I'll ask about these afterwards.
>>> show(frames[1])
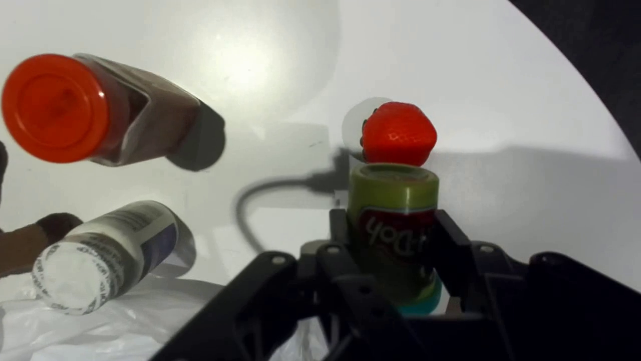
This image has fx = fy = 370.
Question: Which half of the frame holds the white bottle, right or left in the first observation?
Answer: Left.

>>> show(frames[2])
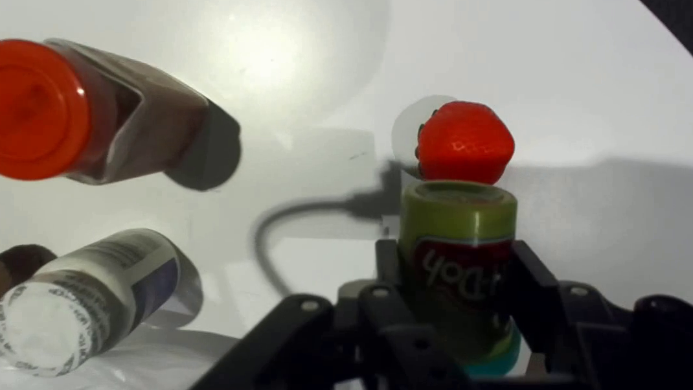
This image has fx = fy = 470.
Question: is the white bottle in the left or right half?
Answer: Left.

